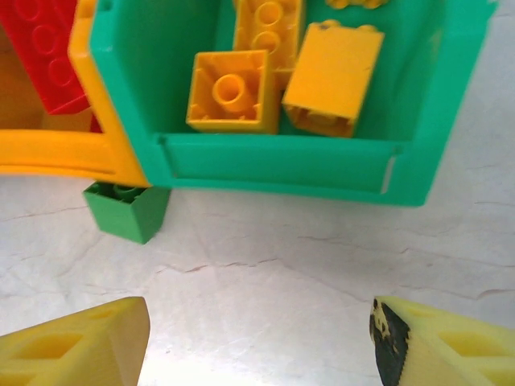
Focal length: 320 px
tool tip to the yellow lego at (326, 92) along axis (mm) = 68
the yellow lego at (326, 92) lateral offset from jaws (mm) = right: 28
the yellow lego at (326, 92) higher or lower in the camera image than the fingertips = higher
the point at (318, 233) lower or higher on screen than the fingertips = higher
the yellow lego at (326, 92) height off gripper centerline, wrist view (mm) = up: 53
